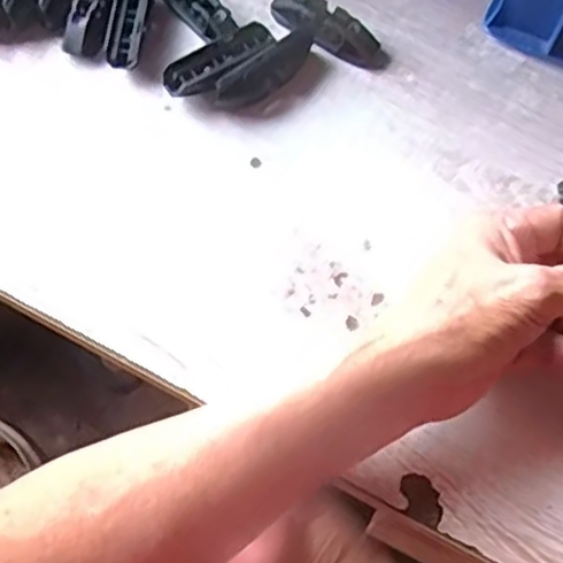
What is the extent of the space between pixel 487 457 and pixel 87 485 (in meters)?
0.199

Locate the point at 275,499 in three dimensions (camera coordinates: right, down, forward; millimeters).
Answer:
(-3, 98, 337)

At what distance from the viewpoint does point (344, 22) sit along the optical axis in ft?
1.517

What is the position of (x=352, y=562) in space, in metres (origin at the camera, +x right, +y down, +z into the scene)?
(0.050, 0.200, 0.531)

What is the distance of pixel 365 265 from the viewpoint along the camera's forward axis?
16.61 inches

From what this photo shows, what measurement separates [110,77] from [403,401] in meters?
0.274

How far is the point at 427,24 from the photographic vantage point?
48.1cm

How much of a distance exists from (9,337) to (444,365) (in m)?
0.970

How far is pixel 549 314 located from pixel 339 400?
3.84 inches

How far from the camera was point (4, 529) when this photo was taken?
317 millimetres

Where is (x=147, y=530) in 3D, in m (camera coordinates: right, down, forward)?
(-0.057, 0.107, 0.321)

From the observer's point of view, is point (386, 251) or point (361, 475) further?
point (386, 251)

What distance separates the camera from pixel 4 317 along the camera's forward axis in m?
1.155

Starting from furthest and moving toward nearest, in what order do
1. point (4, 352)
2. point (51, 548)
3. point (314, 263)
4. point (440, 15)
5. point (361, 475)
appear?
point (4, 352) > point (440, 15) > point (314, 263) > point (361, 475) > point (51, 548)

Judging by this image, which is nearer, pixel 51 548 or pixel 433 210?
pixel 51 548

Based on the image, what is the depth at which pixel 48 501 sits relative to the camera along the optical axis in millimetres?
322

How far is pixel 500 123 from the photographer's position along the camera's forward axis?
45.8cm

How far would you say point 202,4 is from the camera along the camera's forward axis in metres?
0.467

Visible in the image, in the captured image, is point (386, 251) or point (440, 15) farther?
point (440, 15)

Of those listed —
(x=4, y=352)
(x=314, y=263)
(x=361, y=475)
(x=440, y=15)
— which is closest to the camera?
(x=361, y=475)

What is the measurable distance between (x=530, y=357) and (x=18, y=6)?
0.365 metres

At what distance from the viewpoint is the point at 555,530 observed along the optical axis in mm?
369

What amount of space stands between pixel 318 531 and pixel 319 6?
0.352 meters
